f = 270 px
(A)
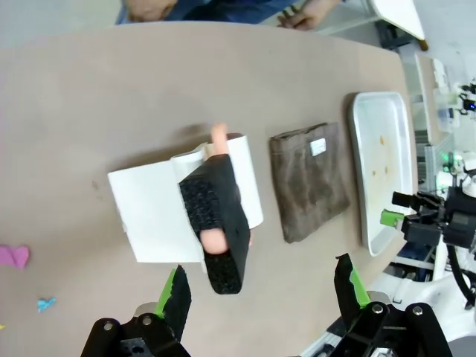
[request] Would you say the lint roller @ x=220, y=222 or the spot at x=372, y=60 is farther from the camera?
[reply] The spot at x=372, y=60.
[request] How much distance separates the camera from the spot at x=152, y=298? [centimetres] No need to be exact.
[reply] 29 centimetres.
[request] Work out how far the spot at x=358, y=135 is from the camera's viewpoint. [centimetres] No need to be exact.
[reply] 48 centimetres.
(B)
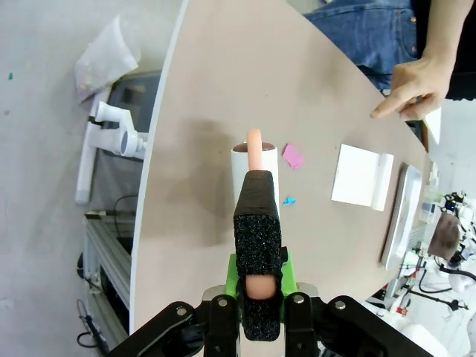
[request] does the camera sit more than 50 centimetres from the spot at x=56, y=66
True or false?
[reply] True.
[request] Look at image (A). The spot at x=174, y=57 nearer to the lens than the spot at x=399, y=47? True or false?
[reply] True.
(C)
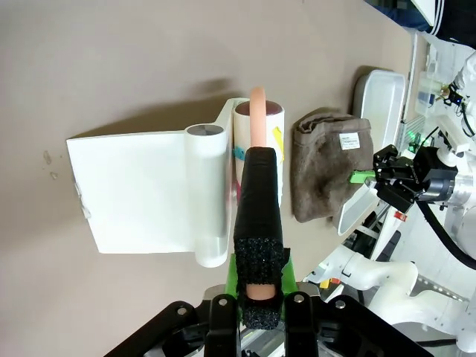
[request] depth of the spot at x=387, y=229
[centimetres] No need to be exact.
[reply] 194 centimetres.
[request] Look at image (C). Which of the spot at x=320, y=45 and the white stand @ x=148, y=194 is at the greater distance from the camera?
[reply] The spot at x=320, y=45.
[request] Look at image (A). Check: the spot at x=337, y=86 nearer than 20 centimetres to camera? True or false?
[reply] False.
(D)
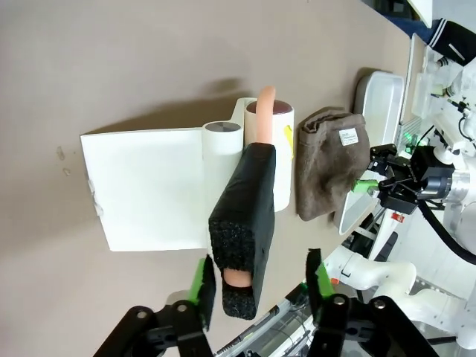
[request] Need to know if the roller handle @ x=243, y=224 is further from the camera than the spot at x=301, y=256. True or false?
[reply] False.
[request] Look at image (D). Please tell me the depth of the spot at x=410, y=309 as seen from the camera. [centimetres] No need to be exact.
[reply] 66 centimetres.
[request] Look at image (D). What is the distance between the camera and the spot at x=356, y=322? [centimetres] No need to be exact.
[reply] 9 centimetres.
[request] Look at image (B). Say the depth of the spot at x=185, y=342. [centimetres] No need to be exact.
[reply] 9 centimetres.
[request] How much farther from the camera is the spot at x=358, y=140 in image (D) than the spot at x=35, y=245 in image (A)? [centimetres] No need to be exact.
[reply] 17 centimetres.
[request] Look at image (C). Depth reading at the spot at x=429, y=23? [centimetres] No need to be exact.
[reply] 80 centimetres.
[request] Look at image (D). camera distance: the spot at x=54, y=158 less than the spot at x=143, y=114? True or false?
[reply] True.
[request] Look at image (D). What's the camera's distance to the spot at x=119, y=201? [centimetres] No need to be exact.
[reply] 19 centimetres.
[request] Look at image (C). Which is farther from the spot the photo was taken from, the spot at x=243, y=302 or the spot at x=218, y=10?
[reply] The spot at x=218, y=10.
